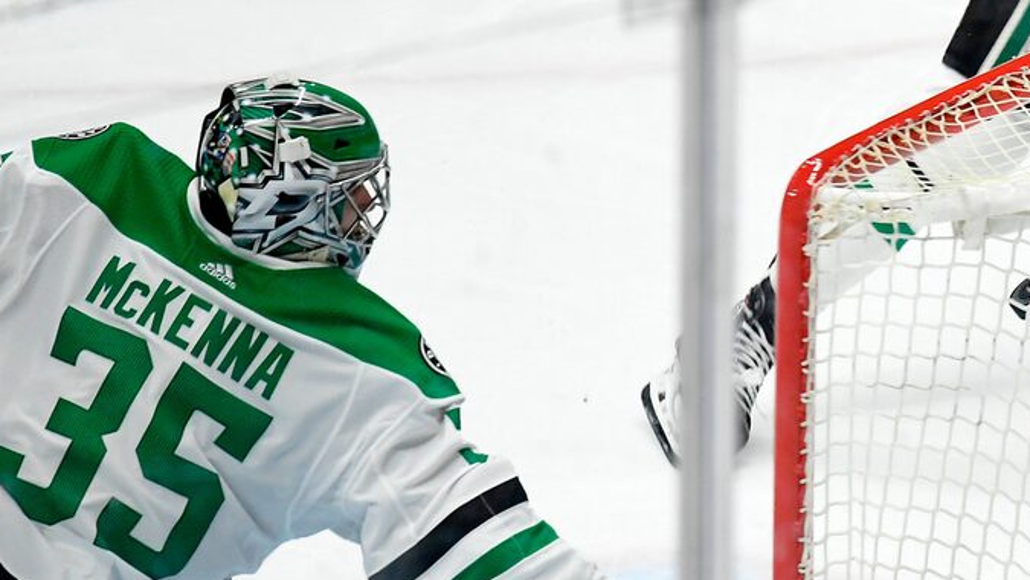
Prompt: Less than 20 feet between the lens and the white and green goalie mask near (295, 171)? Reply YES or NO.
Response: YES

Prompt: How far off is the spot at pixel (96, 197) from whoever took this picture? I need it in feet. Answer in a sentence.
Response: It's 11.4 feet away.

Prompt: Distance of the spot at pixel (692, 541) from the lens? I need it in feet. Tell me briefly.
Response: Estimated at 7.5 feet.

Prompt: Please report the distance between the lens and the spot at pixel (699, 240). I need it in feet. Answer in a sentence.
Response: The camera is 7.3 feet from the spot at pixel (699, 240).

